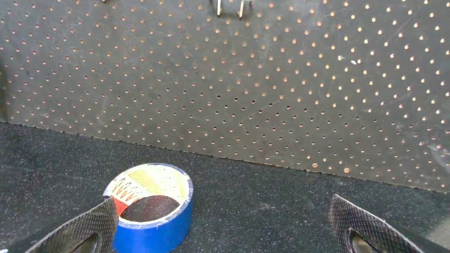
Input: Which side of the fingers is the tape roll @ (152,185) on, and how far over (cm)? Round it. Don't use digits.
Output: left: nine centimetres
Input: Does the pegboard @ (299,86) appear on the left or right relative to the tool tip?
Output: right
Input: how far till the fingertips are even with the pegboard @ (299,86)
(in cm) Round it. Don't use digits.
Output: twenty-four centimetres
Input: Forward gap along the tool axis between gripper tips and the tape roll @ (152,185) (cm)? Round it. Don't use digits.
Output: fourteen centimetres
